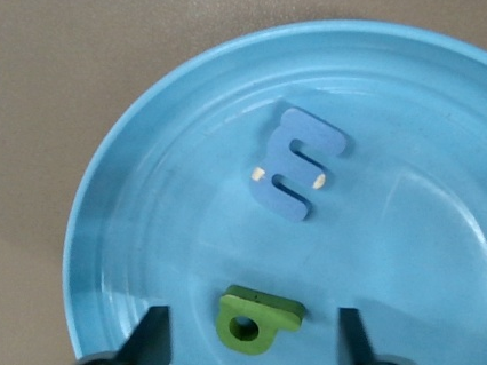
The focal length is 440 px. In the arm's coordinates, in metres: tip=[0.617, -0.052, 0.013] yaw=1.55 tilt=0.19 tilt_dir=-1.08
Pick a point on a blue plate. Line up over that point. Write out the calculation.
Blue plate: pixel (476, 222)
Where the gripper would land: (256, 335)
Gap right in the image ≈ 0.078 m
Gap up in the image ≈ 0.047 m
Image right, in the arm's axes = (cos(yaw), sin(yaw)) = (cos(1.55), sin(1.55)) = (0.021, 1.000)
Image up, in the arm's axes = (-sin(yaw), cos(yaw)) = (-1.000, 0.021)
Move = gap right × image right + gap up × image up = 0.078 × (0.021, 1.000) + 0.047 × (-1.000, 0.021) = (-0.045, 0.079) m
Target = tip + move = (0.617, -0.052) + (-0.045, 0.079) = (0.572, 0.027) m
Length of the move = √((-0.045)² + 0.079²) = 0.091 m
Already lined up (within 0.02 m)? 0.091 ≥ 0.02, so no
